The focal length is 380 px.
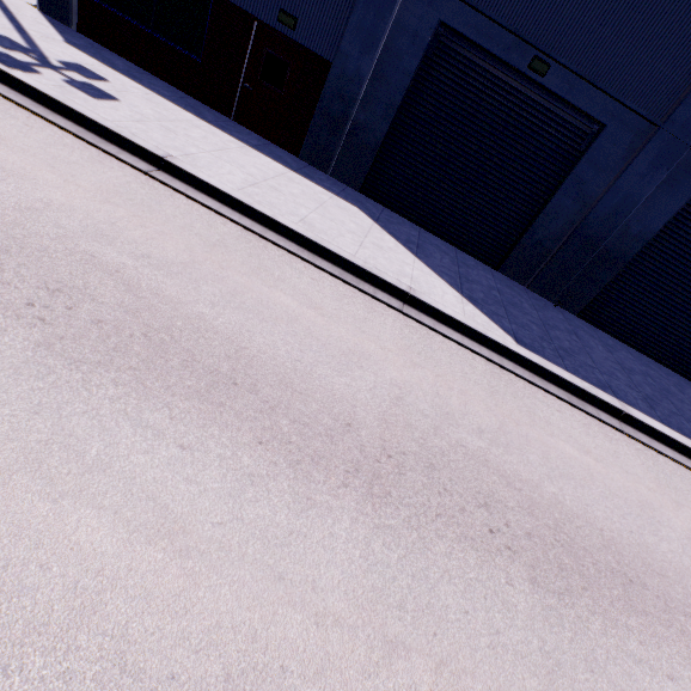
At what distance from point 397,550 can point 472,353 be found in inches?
181

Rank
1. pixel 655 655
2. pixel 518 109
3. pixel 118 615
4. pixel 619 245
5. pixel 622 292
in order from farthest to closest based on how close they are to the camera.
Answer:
pixel 622 292 > pixel 619 245 > pixel 518 109 > pixel 655 655 > pixel 118 615

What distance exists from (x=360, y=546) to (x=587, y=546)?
3.07m

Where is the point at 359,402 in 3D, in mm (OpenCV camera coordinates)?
(170, 689, 4578)

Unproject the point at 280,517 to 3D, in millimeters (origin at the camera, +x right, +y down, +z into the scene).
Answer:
(-521, 1385, 3055)

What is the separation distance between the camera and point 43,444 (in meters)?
2.73

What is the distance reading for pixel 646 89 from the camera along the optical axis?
365 inches

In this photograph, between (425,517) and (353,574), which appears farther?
(425,517)

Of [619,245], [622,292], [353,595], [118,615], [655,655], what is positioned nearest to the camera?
[118,615]

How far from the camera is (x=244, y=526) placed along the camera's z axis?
2.88 metres

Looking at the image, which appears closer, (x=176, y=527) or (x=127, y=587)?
(x=127, y=587)

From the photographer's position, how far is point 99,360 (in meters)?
3.46

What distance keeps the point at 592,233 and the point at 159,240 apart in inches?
440

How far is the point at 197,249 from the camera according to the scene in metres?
5.62

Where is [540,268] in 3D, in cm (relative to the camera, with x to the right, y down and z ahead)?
(600, -235, 1166)

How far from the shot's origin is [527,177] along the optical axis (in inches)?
432

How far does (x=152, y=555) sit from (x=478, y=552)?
2873mm

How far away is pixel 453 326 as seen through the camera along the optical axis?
7.38 meters

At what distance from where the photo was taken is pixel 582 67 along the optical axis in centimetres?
933

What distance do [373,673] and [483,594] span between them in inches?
51.8

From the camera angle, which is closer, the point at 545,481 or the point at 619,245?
the point at 545,481

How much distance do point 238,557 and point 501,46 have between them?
1200 centimetres

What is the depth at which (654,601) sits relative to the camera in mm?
4166
